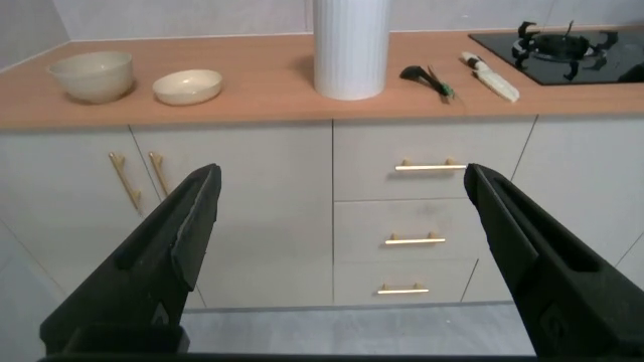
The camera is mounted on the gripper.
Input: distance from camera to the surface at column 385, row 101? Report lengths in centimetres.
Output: 60
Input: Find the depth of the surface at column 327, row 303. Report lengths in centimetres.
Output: 97
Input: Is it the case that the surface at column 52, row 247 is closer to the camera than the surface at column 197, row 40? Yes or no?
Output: yes
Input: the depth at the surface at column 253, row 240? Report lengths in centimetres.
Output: 80
